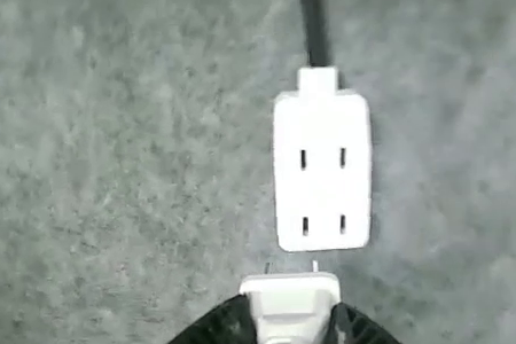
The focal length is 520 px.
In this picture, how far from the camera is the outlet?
15.1 cm

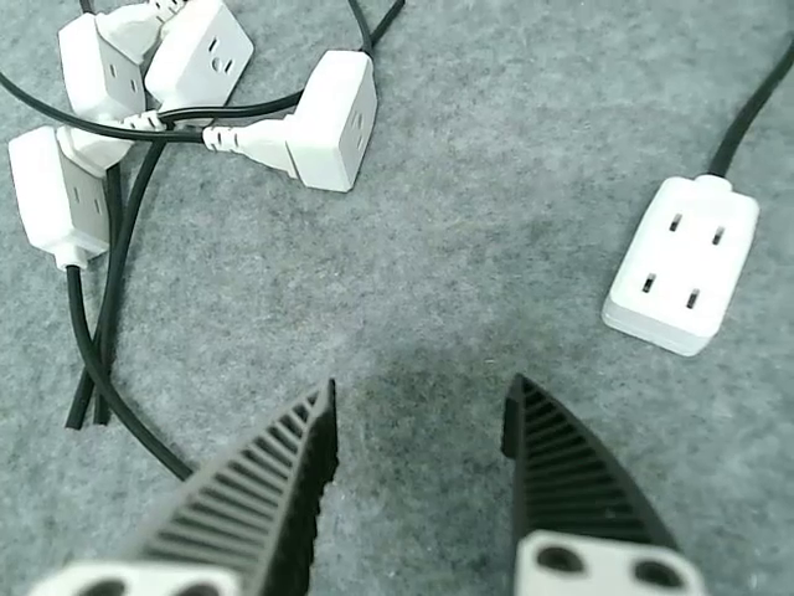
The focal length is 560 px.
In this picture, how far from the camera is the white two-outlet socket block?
16.1 cm

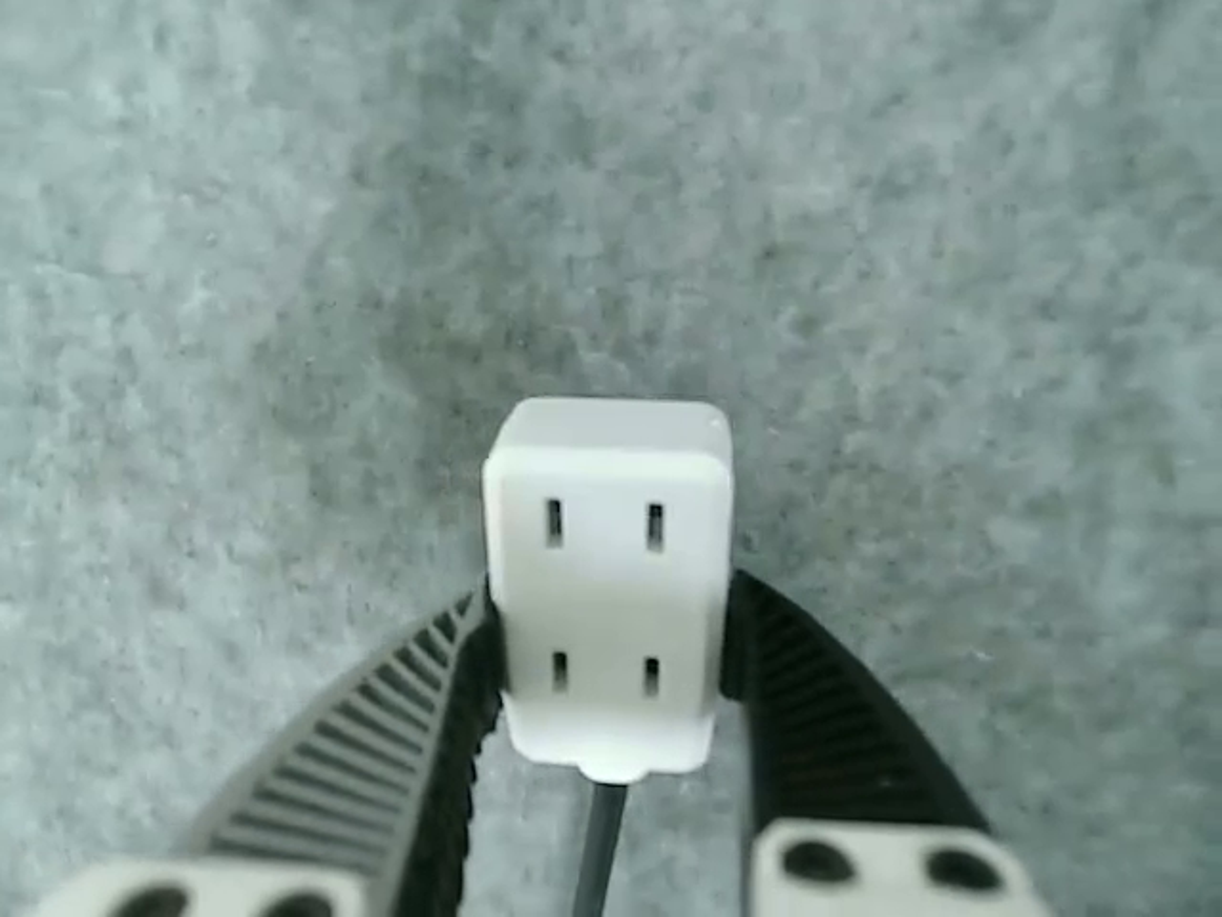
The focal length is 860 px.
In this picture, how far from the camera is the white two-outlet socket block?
10.8 cm

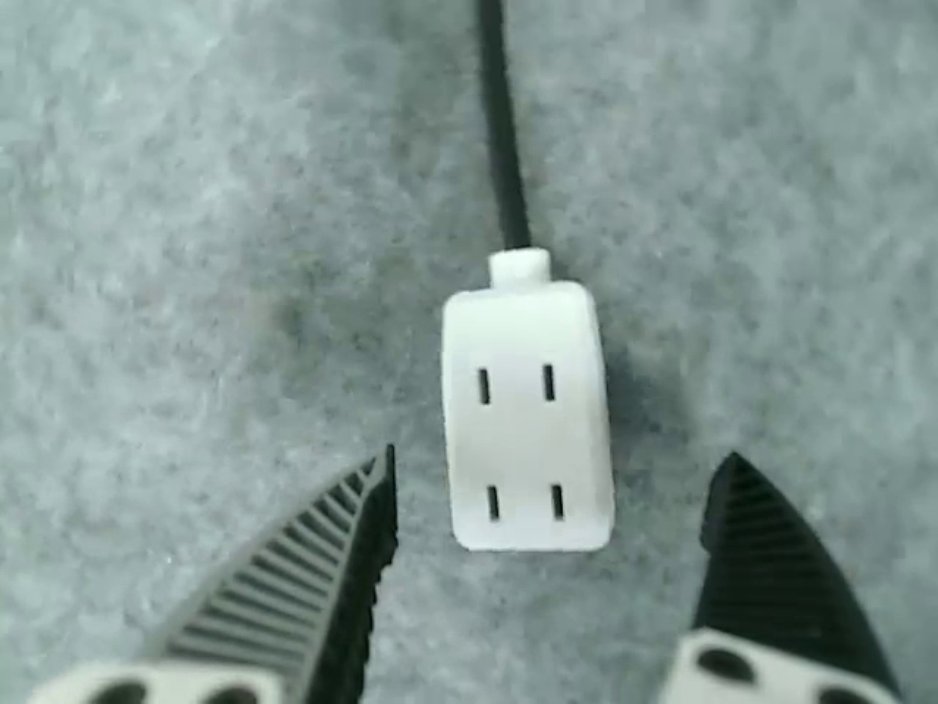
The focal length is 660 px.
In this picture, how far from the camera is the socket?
11.4 cm

